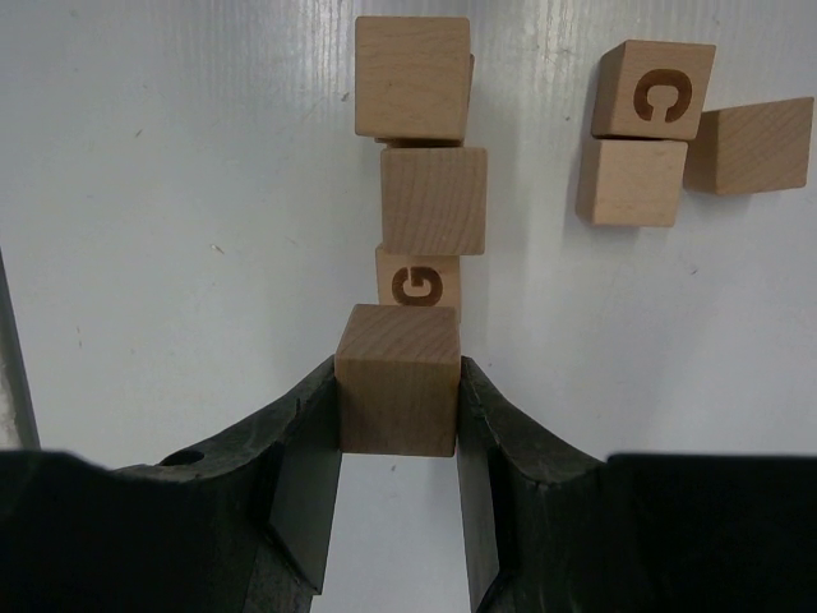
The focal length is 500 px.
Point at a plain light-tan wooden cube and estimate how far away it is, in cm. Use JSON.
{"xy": [749, 150], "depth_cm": 17.1}
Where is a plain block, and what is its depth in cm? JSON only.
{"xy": [435, 188], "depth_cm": 14.0}
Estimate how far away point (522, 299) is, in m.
0.223
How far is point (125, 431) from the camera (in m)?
0.263
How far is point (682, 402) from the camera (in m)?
0.232
